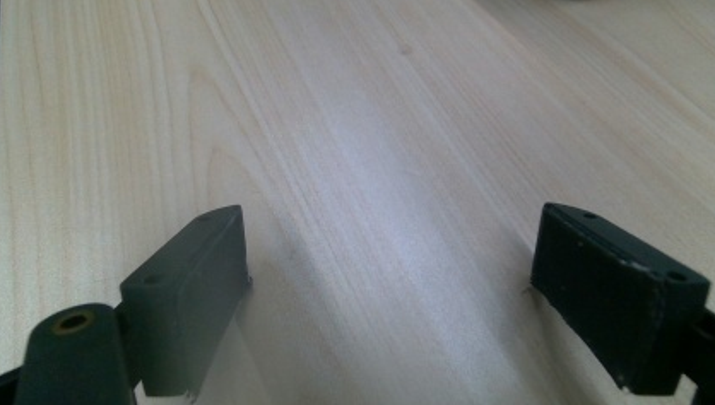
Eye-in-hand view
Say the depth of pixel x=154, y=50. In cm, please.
15.1 centimeters
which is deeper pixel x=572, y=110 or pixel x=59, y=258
Pixel x=572, y=110
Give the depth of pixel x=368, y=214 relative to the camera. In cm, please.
11.1 centimeters
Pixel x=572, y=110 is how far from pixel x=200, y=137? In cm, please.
13.0 centimeters
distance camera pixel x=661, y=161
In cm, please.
11.9 centimeters
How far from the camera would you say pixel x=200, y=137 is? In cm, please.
12.7 centimeters
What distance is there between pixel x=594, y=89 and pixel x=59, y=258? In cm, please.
18.5 centimeters
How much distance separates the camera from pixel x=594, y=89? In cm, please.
13.5 centimeters
